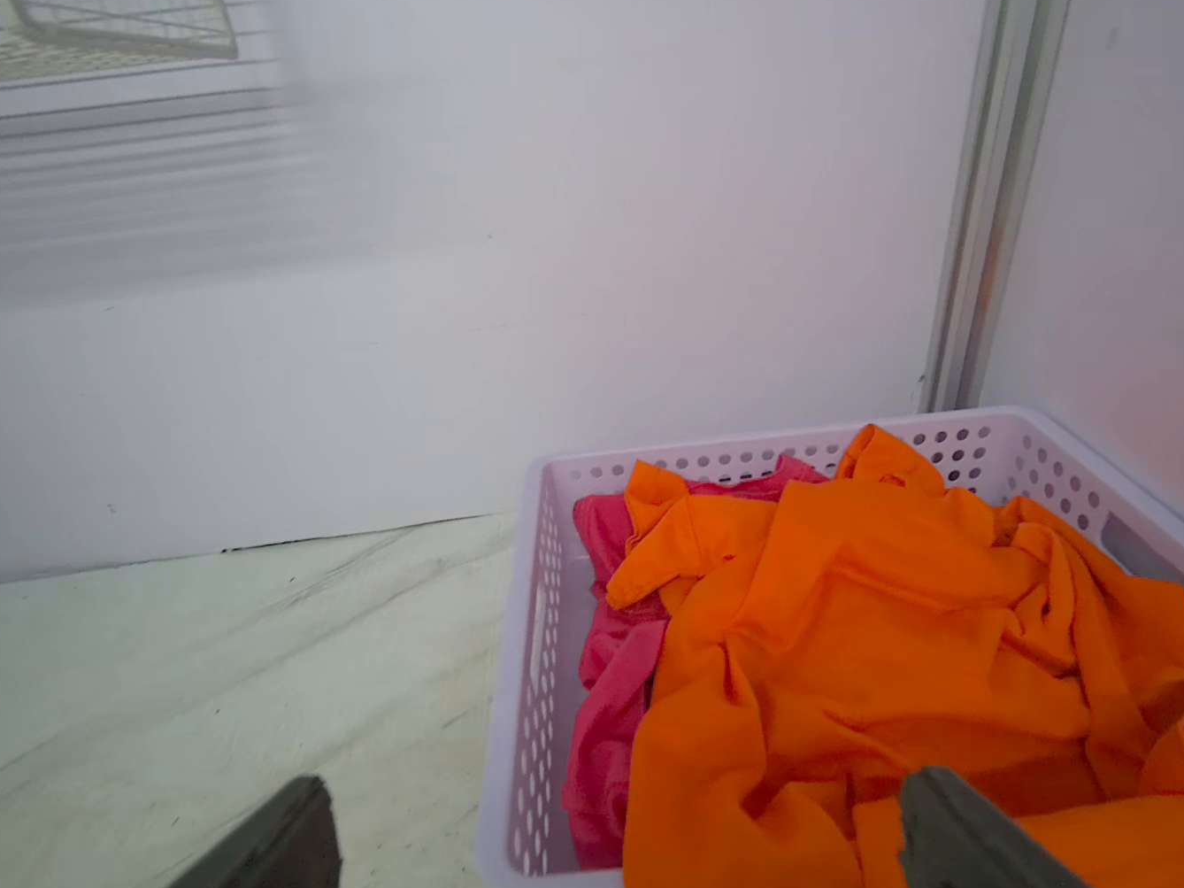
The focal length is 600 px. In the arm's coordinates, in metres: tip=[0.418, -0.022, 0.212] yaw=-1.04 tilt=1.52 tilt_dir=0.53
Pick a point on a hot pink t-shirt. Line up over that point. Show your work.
Hot pink t-shirt: at (607, 736)
Going straight down, the gripper lands: below the image
Error right in the image ~ -0.018 m
Error up in the image ~ 0.117 m
Image right, in the arm's axes = (cos(yaw), sin(yaw)) = (cos(-1.04), sin(-1.04)) = (0.506, -0.862)
Image up, in the arm's axes = (-sin(yaw), cos(yaw)) = (0.862, 0.506)
Move = error right * image right + error up * image up = -0.018 * (0.506, -0.862) + 0.117 * (0.862, 0.506) = (0.092, 0.075) m
Goal = tip + move = (0.418, -0.022) + (0.092, 0.075) = (0.510, 0.053) m
Length of the move = sqrt(0.092**2 + 0.075**2) = 0.119 m
Lined up before the move (within 0.02 m)? 0.119 >= 0.02, so no
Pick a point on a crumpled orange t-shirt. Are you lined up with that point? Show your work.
Crumpled orange t-shirt: at (879, 661)
Going straight down, the gripper lands: below the image
Error right in the image ~ 0.111 m
Error up in the image ~ 0.144 m
Image right, in the arm's axes = (cos(yaw), sin(yaw)) = (cos(-1.04), sin(-1.04)) = (0.506, -0.862)
Image up, in the arm's axes = (-sin(yaw), cos(yaw)) = (0.862, 0.506)
Move = error right * image right + error up * image up = 0.111 * (0.506, -0.862) + 0.144 * (0.862, 0.506) = (0.180, -0.023) m
Goal = tip + move = (0.418, -0.022) + (0.180, -0.023) = (0.598, -0.045) m
Length of the move = sqrt(0.180**2 + (-0.023)**2) = 0.181 m
Lined up (within 0.02 m)? 0.181 >= 0.02, so no
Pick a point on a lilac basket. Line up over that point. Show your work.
Lilac basket: at (529, 725)
Going straight down, the gripper lands: below the image
Error right in the image ~ -0.052 m
Error up in the image ~ 0.119 m
Image right, in the arm's axes = (cos(yaw), sin(yaw)) = (cos(-1.04), sin(-1.04)) = (0.506, -0.862)
Image up, in the arm's axes = (-sin(yaw), cos(yaw)) = (0.862, 0.506)
Move = error right * image right + error up * image up = -0.052 * (0.506, -0.862) + 0.119 * (0.862, 0.506) = (0.076, 0.105) m
Goal = tip + move = (0.418, -0.022) + (0.076, 0.105) = (0.494, 0.083) m
Length of the move = sqrt(0.076**2 + 0.105**2) = 0.130 m
Lined up before the move (within 0.02 m)? 0.130 >= 0.02, so no
